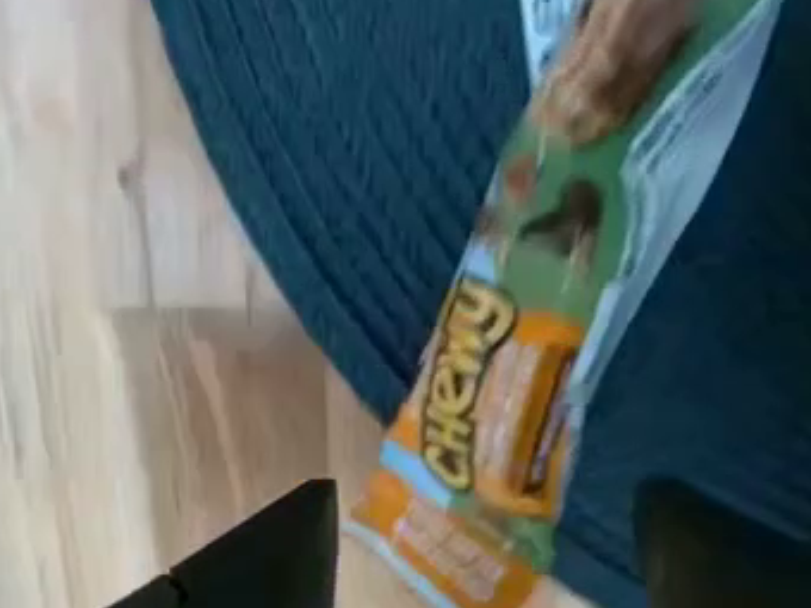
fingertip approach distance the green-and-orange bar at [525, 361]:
1.6 centimeters
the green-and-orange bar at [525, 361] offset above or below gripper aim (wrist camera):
up by 1.8 centimeters
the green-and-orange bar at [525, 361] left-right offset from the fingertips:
right by 0.6 centimeters
